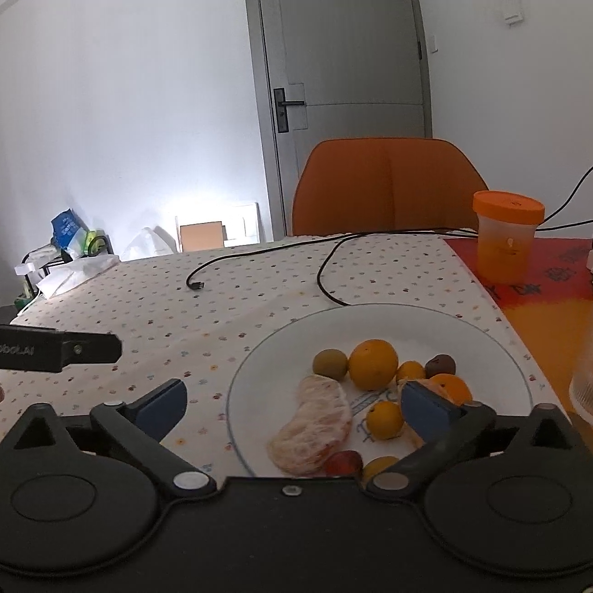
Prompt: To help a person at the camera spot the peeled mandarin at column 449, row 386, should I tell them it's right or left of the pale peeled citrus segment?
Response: right

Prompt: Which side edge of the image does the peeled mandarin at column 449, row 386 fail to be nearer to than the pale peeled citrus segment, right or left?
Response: left

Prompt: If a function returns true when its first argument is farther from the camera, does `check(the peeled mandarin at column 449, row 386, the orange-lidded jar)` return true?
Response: no

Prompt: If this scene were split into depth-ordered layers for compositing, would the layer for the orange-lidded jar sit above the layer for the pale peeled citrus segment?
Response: no

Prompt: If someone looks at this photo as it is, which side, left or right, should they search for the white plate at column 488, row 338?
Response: right

